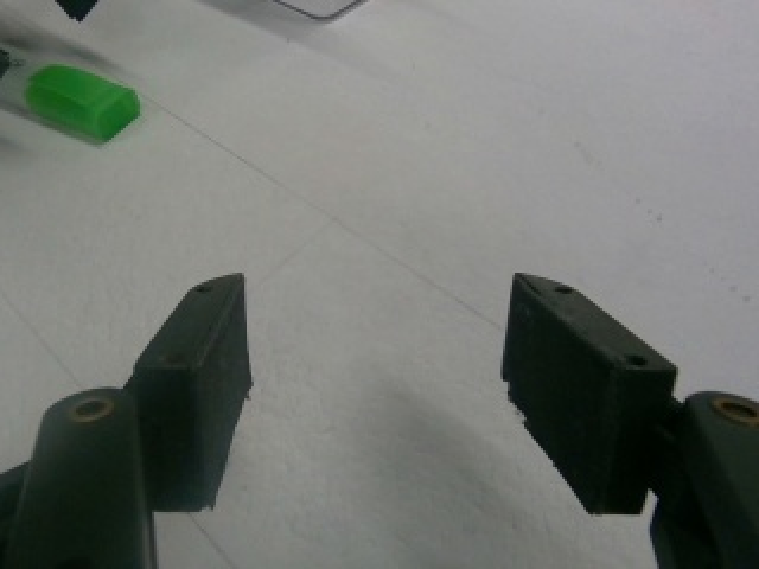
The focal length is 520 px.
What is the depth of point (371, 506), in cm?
12.6
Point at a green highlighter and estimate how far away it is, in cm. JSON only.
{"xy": [72, 98], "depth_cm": 20.1}
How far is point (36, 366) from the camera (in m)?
0.15
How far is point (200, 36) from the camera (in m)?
0.25
